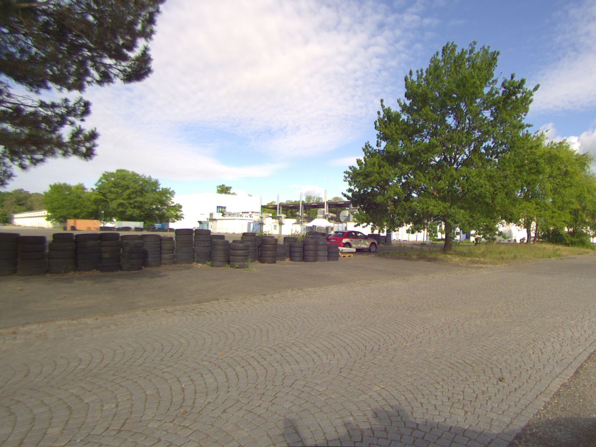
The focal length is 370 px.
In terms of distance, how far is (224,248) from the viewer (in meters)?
13.6

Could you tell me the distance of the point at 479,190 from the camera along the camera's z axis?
679 inches

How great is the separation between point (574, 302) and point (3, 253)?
14.4 metres

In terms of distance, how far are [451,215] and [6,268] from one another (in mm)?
16720

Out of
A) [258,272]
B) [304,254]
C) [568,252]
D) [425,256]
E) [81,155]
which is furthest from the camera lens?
[568,252]

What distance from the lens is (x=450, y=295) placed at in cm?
811

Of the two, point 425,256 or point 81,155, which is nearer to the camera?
point 81,155

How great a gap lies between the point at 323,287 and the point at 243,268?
3.65m

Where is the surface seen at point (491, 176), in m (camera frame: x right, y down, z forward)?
(9.67, -2.26, 17.72)

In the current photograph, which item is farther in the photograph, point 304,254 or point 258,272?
point 304,254

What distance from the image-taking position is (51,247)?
11.5 metres

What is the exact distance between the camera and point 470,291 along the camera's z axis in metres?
8.52

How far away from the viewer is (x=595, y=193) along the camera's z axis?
34570mm

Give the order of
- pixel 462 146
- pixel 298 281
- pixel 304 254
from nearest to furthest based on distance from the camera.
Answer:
1. pixel 298 281
2. pixel 304 254
3. pixel 462 146

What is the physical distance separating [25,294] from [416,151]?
1698cm

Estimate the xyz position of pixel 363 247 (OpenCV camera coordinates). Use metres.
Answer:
(4.67, 1.66, 25.83)

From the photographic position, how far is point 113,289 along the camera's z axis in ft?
26.8

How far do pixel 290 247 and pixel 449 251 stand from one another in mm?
8741

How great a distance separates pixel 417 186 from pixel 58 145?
17384 mm

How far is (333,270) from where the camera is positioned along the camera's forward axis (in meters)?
12.3

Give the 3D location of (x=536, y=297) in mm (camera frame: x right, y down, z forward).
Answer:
(5369, 1593, 7876)

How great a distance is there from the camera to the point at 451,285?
9.62 meters

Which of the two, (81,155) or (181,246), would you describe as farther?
(181,246)
